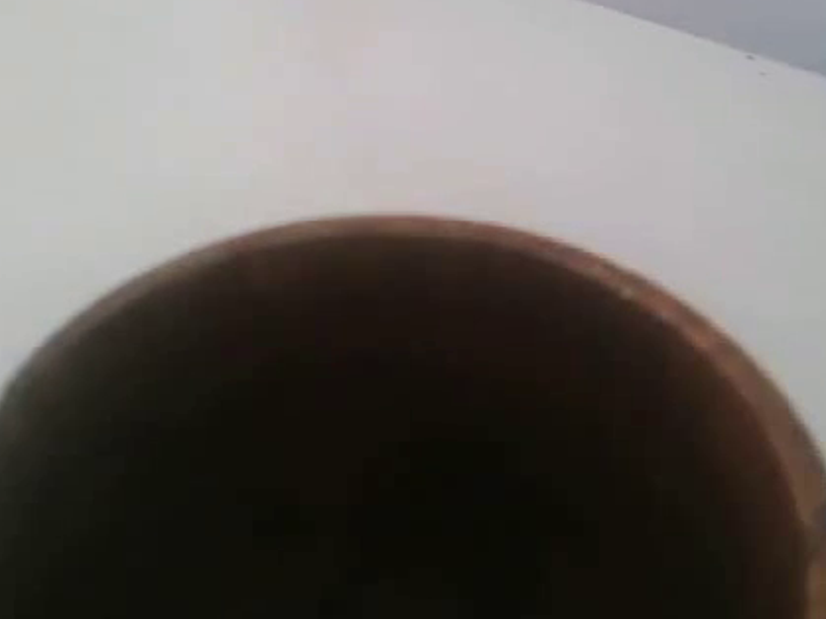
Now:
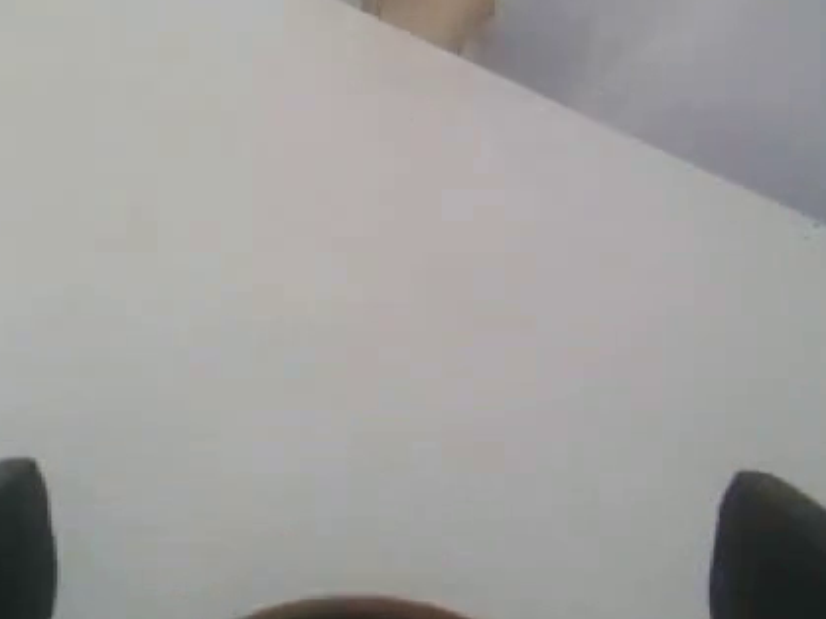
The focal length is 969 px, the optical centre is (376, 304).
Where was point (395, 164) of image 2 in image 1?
[308, 42]
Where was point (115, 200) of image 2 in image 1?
[12, 102]
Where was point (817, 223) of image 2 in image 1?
[747, 57]
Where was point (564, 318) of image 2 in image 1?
[492, 170]
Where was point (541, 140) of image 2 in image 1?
[460, 6]
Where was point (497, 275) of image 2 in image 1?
[421, 136]
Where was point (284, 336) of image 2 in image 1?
[200, 215]
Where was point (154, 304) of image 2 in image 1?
[59, 198]
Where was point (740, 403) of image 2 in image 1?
[676, 231]
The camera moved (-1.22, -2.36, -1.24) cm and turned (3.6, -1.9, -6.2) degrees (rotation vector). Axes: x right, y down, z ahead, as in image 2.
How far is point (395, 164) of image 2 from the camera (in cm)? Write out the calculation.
In image 1: (308, 42)
Lens distortion: small
Without the rotation = (308, 42) rotated by (-3.6, 1.9, 6.2) degrees = (366, 103)
Parallax in y = 103 − 164 = -61 px
Pixels from centre = 103 − 304 = -201 px
Depth = (focal length × move down − pixels from centre × move ahead) ÷ parallax = (969 × (-2.36) − (-201) × (-1.24)) ÷ (-61) = (-2286.84 − 249.24) ÷ (-61) = -2536.08 ÷ (-61) = 41.6 cm
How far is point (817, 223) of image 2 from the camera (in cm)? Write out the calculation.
In image 1: (747, 57)
Lens distortion: small
Without the rotation = (747, 57) rotated by (-3.6, 1.9, 6.2) degrees = (801, 161)
Parallax in y = 161 − 223 = -62 px
Pixels from centre = 161 − 304 = -143 px
Depth = (focal length × move down − pixels from centre × move ahead) ÷ parallax = (969 × (-2.36) − (-143) × (-1.24)) ÷ (-62) = (-2286.84 − 177.32) ÷ (-62) = -2464.16 ÷ (-62) = 39.7 cm
